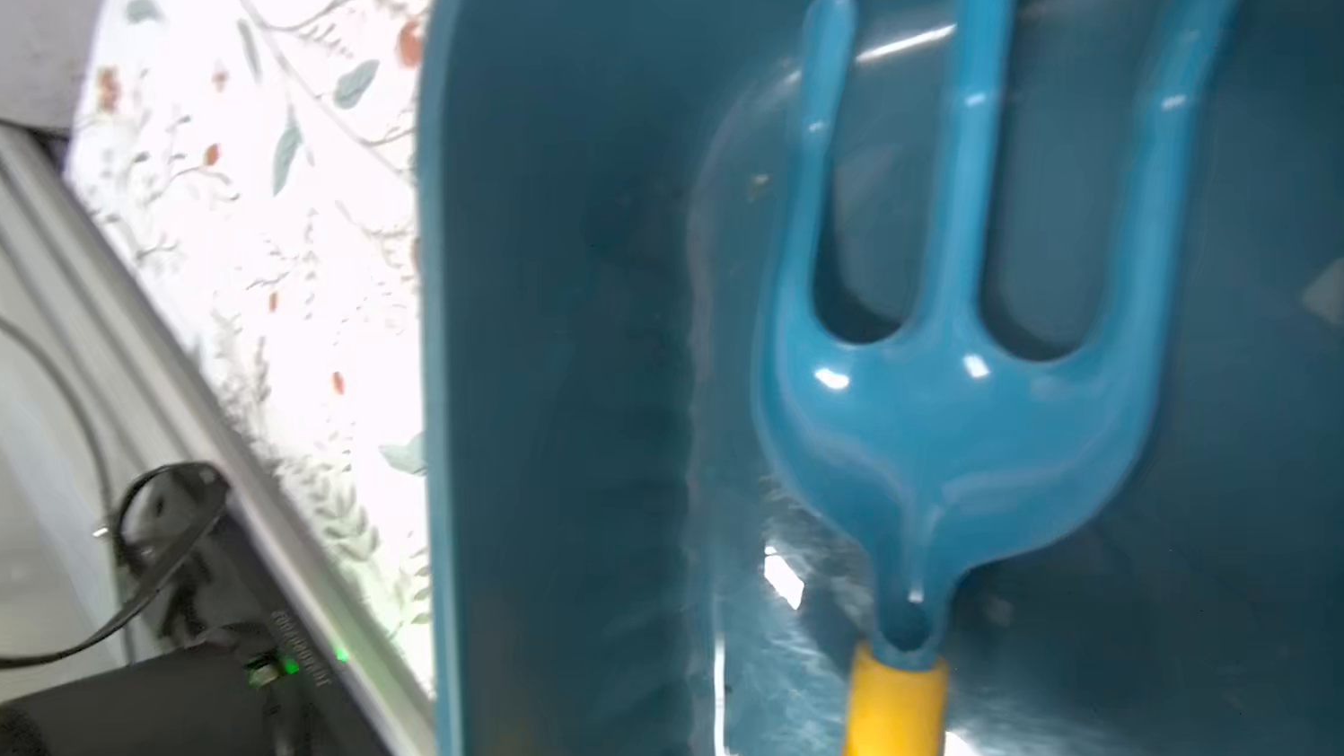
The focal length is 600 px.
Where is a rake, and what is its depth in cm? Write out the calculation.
Location: (952, 409)
Endpoints: (756, 423), (1112, 498)
Apparent span = √((1112 - 756)² + (498 - 423)²) = 364 px
Physical span ≈ 6.7 cm
Distance from the camera = focal length · physical span / apparent span = 600 · 6.7 / 364 = 11.0 cm
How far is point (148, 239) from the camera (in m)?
0.249
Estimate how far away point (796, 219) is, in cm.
12.5
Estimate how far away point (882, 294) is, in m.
0.123
